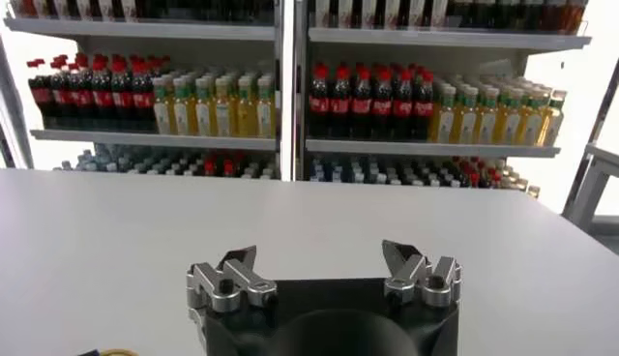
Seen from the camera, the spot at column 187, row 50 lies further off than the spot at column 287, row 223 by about 88.6 centimeters.
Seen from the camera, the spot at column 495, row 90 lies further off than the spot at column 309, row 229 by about 59.5 centimeters.
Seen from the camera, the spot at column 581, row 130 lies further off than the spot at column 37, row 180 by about 95.5 centimeters.
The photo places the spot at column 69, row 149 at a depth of 168.3 centimeters.
